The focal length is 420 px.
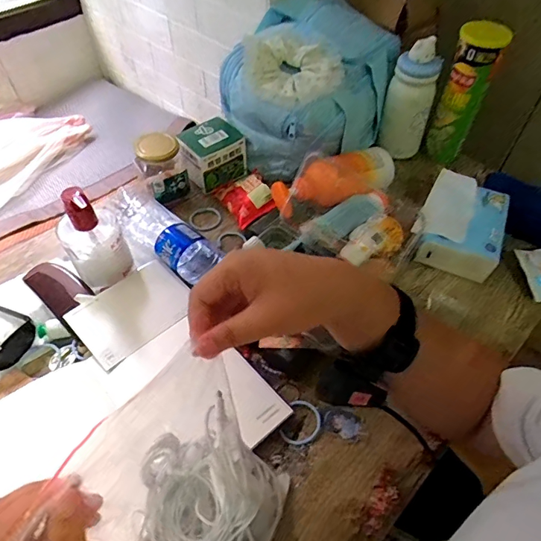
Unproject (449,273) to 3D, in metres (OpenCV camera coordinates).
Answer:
(0.253, 0.004, 0.596)

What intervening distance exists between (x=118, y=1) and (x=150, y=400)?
101.5 centimetres

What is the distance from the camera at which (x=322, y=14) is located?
691 millimetres

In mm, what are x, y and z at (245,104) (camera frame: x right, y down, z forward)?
(-37, -246, 626)

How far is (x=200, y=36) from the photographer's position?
903 millimetres

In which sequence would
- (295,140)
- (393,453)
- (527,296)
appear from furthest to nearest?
(295,140) > (527,296) > (393,453)

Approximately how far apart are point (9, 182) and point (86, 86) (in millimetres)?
538

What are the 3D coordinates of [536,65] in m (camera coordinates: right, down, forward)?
(0.364, -0.282, 0.578)

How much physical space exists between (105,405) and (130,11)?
3.174 feet

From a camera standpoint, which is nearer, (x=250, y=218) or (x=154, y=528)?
(x=154, y=528)

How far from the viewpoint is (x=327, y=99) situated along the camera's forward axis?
59.1cm

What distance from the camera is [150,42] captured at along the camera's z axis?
1.03 meters

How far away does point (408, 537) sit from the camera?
0.49 metres

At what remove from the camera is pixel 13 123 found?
1.04 metres

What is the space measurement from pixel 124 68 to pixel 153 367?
1016mm

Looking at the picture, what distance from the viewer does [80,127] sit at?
3.526 feet

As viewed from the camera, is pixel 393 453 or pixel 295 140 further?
pixel 295 140

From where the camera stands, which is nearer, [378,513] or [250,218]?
[378,513]

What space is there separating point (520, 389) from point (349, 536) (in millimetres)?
211

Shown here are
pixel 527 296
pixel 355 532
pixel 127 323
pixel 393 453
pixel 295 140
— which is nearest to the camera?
pixel 355 532

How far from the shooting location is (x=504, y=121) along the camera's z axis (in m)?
0.76

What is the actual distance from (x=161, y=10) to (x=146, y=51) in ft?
0.51

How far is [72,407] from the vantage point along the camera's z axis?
1.504 feet
